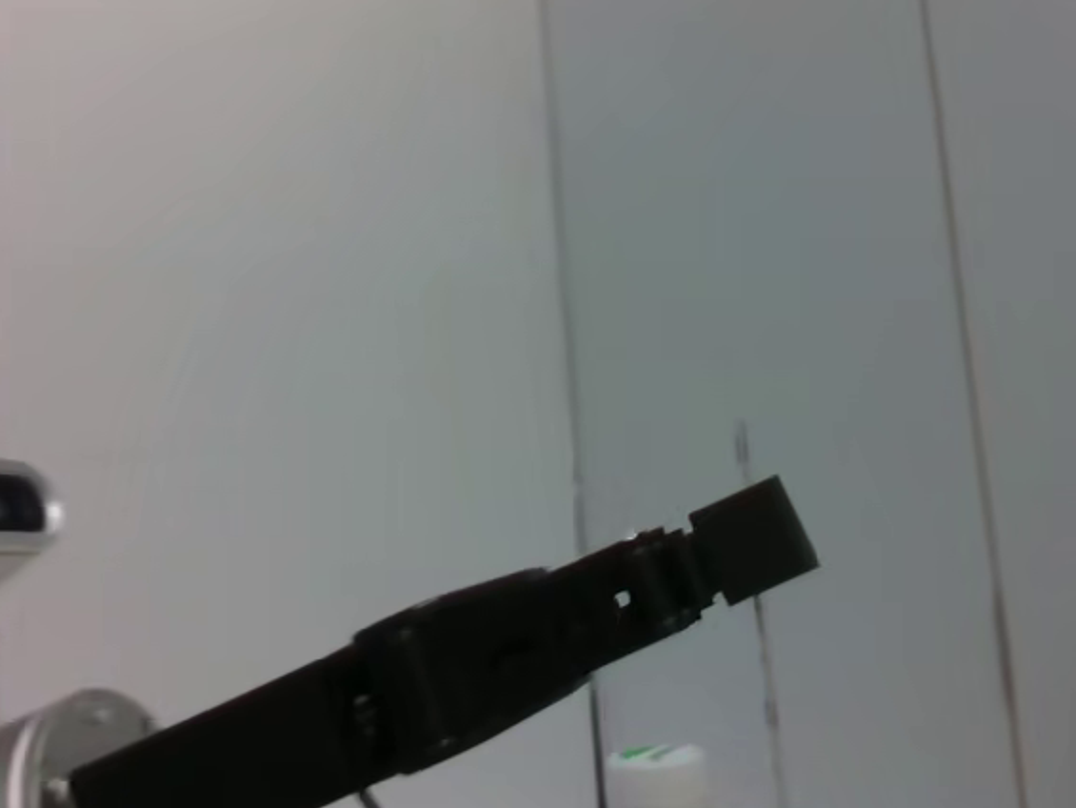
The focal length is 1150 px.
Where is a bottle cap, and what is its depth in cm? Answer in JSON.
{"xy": [654, 768], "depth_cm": 35.3}
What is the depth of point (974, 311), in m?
0.56
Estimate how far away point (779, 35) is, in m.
0.68
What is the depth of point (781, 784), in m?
0.70
